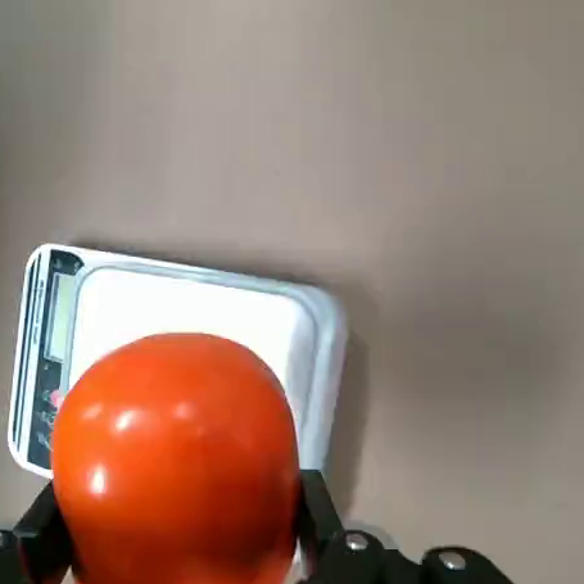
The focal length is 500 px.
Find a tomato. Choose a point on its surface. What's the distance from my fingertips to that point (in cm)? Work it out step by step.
Where the fingertips would meet: pixel (192, 484), depth ≈ 15.6 cm
Tomato: pixel (176, 480), depth ≈ 11.5 cm
Forward = object depth − fingertip depth = 11.5 − 15.6 = -4.1 cm
Right of the fingertips ≈ -0.2 cm
Down from the fingertips ≈ -1.5 cm
Total distance = √(forward² + right² + down²) = √((-4.1)² + (-0.2)² + (-1.5)²) = 4.4 cm
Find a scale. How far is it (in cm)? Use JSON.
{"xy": [91, 302], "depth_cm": 27.7}
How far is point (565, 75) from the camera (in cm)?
21.3
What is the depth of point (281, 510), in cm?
12.7
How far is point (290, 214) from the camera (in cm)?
26.5
